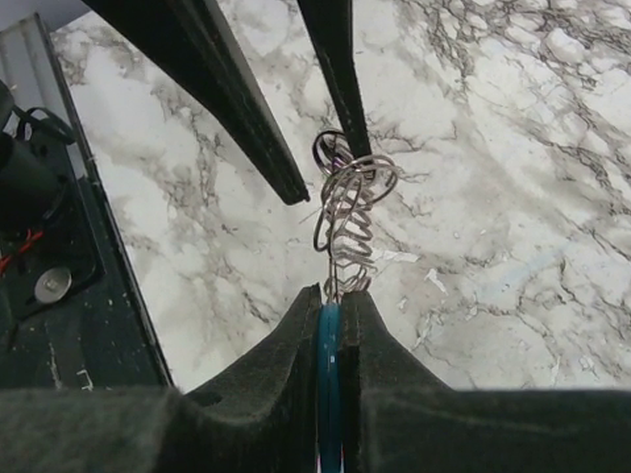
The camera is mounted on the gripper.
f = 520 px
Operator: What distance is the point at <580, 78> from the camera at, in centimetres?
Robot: Roughly 36.1 centimetres from the viewpoint.
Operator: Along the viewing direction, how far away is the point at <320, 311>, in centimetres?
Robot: It's about 12.2 centimetres away.
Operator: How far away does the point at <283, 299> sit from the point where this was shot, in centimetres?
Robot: It's about 34.4 centimetres away.
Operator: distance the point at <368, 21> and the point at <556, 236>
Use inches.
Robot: Somewhere around 10.2 inches.
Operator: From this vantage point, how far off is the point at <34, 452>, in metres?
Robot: It's about 0.033 metres away.
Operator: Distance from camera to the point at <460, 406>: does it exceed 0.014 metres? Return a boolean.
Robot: True
